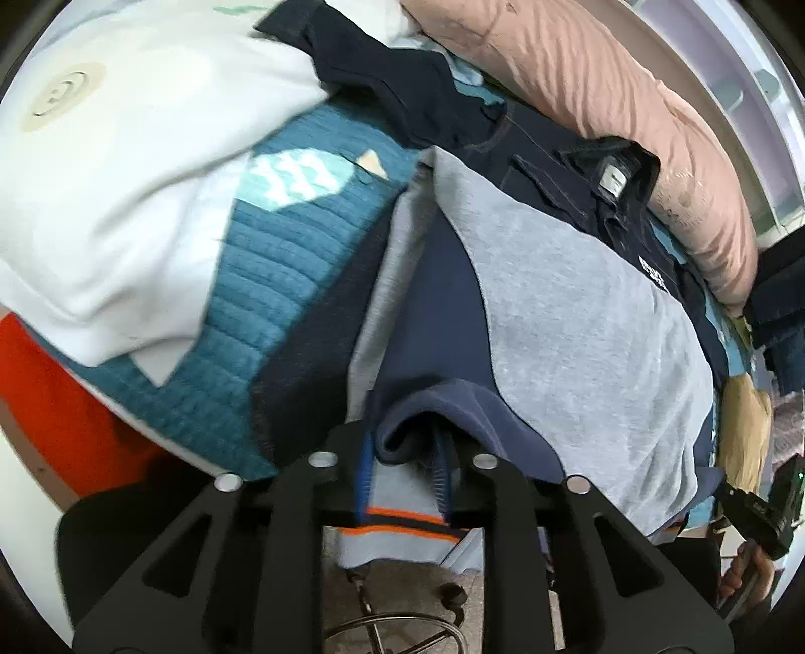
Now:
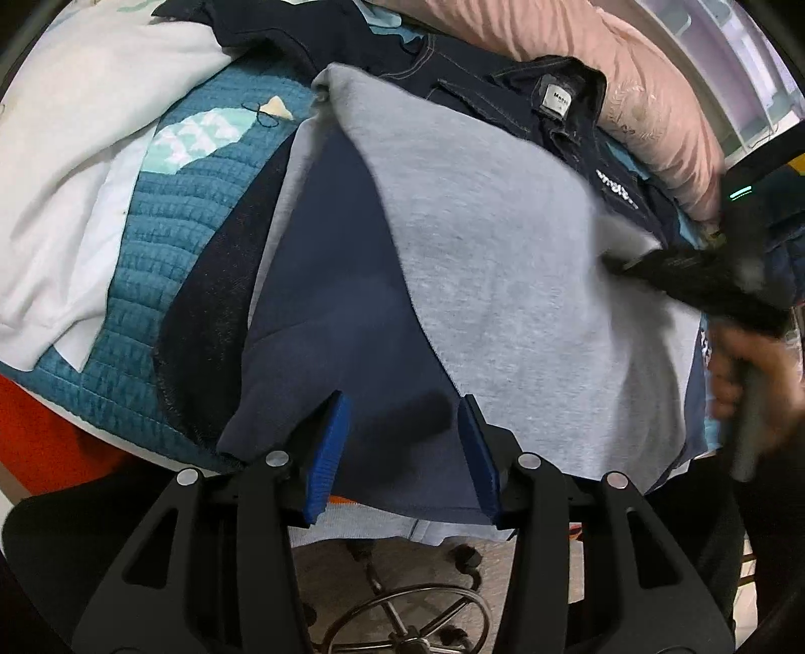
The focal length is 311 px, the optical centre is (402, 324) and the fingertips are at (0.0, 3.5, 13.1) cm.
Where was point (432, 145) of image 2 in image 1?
[521, 250]
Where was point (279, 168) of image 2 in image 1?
[381, 237]
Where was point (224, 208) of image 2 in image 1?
[325, 263]
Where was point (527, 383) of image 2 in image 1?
[571, 447]
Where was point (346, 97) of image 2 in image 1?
[453, 191]
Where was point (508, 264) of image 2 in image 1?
[568, 353]
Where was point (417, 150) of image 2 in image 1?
[510, 256]
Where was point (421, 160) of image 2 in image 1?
[512, 265]
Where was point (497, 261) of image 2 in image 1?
[560, 351]
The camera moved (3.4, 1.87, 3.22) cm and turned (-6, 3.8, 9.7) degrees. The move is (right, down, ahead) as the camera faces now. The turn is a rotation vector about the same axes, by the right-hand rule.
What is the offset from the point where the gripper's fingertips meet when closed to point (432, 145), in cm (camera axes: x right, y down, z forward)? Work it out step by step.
Same point in image 1: (521, 250)
Lens distortion: too large to triangulate
Depth ~ 15.2 cm
Right of the camera ~ 1.7 cm
Down from the camera ~ -10.0 cm
Offset = (right, down, depth) - fingertips = (1.7, -10.0, 15.2) - (0.0, 3.5, 13.1) = (1.7, -13.5, 2.1) cm
Between the fingers? no
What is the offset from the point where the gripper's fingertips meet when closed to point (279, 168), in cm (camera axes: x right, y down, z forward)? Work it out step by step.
Same point in image 1: (381, 237)
Lens distortion: too large to triangulate
Depth ~ 15.4 cm
Right of the camera ~ -7.1 cm
Down from the camera ~ -9.0 cm
Offset = (right, down, depth) - fingertips = (-7.1, -9.0, 15.4) - (0.0, 3.5, 13.1) = (-7.1, -12.5, 2.3) cm
Between the fingers? no
